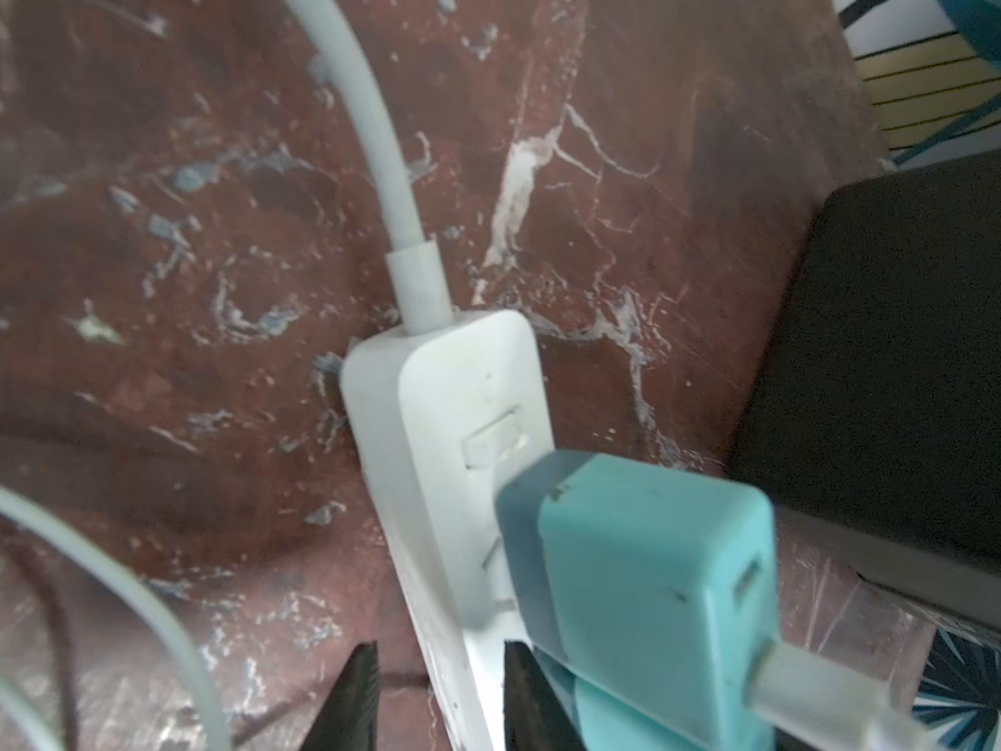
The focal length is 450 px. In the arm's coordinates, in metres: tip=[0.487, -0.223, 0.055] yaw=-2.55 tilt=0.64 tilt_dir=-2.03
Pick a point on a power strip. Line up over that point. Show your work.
Power strip: pixel (444, 435)
Spot straight below the gripper: (373, 586)
Gap right in the picture ≈ 0.004 m
Gap up in the picture ≈ 0.043 m
Picture right, in the arm's axes = (cos(yaw), sin(yaw)) = (cos(-2.55), sin(-2.55)) = (-0.830, -0.558)
Picture up, in the arm's axes = (-sin(yaw), cos(yaw)) = (0.558, -0.830)
Move = gap right × picture right + gap up × picture up = 0.004 × (-0.830, -0.558) + 0.043 × (0.558, -0.830) = (0.021, -0.038) m
Goal = tip + move = (0.487, -0.223) + (0.021, -0.038) = (0.508, -0.261) m
Length of the move = √(0.021² + (-0.038)²) = 0.043 m
Already lined up (within 0.02 m)? 0.043 ≥ 0.02, so no
